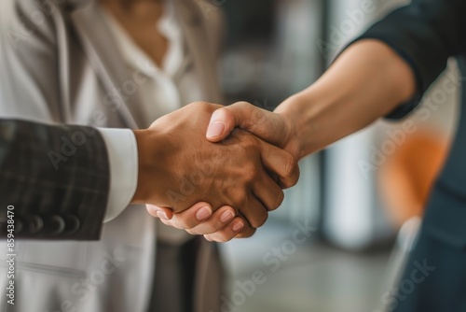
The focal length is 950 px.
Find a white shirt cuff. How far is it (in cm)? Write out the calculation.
Location: (120, 169)
Edges: (116, 217), (121, 129)
Span in pixels = √((121 − 116)² + (217 − 129)²) = 88 px
Physical span ≈ 8.0 cm
Distance from the camera = focal length × physical span / span in pixels = 950 × 8.0 / 88 = 86.4 cm
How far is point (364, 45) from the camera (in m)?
1.125
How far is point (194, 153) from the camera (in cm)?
94.0
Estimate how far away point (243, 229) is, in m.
0.986
